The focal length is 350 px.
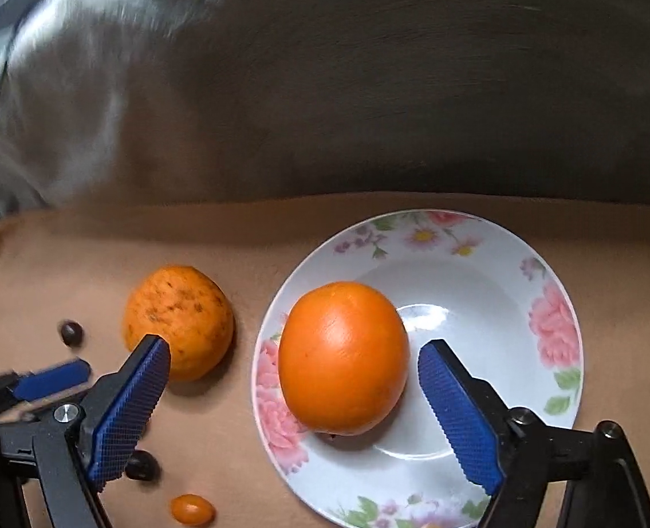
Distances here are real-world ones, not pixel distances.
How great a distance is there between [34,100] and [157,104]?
11.2 centimetres

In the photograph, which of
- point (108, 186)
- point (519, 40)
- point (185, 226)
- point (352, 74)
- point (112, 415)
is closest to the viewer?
point (112, 415)

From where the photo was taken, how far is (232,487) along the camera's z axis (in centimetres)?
19.4

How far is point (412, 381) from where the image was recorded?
0.621 ft

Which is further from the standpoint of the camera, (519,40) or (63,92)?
(63,92)

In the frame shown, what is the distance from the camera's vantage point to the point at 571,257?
180 mm

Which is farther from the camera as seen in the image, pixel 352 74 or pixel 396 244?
pixel 396 244

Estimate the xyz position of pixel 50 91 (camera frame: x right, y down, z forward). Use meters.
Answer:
(-0.167, -0.106, 0.148)

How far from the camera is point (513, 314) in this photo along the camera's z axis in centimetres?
17.5

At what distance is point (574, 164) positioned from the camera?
0.156m

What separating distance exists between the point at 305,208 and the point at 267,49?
12.3 centimetres

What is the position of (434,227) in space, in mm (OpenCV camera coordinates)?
(62, -20, 192)

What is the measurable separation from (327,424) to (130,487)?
0.195 metres

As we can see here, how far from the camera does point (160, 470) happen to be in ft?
0.681

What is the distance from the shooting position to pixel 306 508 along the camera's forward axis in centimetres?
17.8

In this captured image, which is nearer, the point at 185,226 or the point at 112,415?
the point at 112,415

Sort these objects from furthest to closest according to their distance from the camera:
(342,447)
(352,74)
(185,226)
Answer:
(185,226)
(342,447)
(352,74)

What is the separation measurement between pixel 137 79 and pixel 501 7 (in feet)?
0.524

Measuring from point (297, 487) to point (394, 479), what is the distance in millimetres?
53

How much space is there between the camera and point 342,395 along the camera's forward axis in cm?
14.2

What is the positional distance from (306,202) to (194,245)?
3.82 inches

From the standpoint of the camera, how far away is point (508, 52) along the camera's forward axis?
107 millimetres

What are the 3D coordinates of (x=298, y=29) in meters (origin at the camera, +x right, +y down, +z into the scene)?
(-0.008, -0.089, 0.113)
